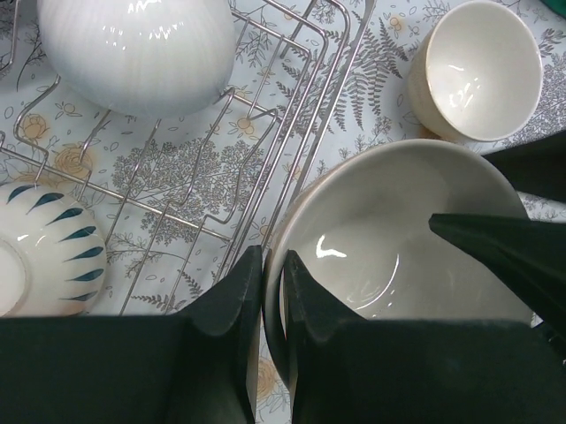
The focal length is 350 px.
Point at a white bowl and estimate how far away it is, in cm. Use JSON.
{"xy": [474, 84], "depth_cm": 34.5}
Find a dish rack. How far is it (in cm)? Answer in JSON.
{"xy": [321, 79], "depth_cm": 31.9}
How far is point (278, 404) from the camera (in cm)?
31.5
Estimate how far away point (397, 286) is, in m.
0.180
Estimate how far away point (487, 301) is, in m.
0.158
